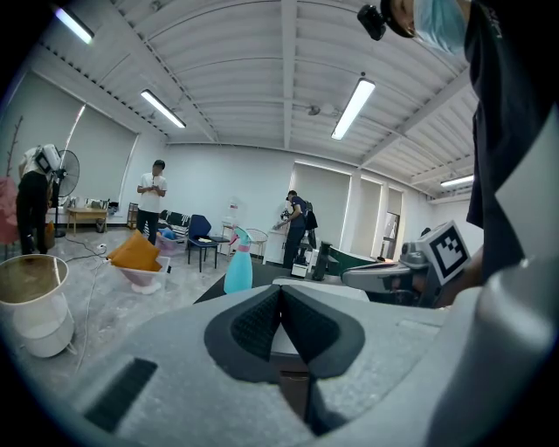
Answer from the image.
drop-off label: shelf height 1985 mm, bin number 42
What's the spatial distance between the spot @ (238, 269) and the point at (265, 211)? 2.88 metres
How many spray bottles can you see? One
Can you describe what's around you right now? I'm in a large white room with a ribbed ceiling and strip lights, seen through a wide fisheye lens with my dark gripper fingers at the bottom. A turquoise and pink spray bottle stands ahead, and a masked person is close by on the right. Other people are standing further back, near a fan, some chairs and assorted clutter.
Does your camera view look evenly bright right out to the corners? No, the corners are black
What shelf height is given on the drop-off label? 1985 mm
